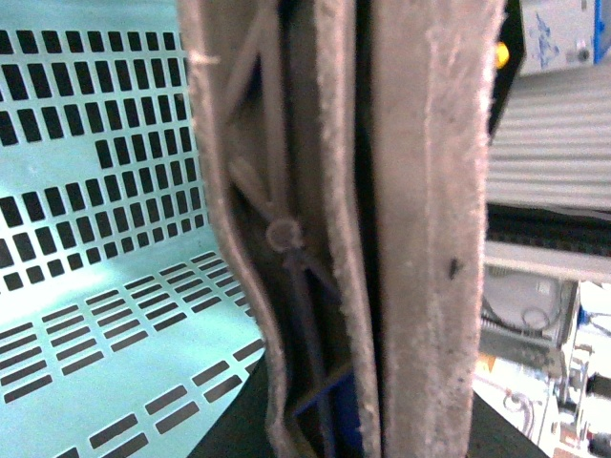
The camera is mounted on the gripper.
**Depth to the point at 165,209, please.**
15.9 centimetres.

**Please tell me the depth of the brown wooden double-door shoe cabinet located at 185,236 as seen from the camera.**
No brown wooden double-door shoe cabinet in view.

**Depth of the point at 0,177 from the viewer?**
12.0 centimetres.

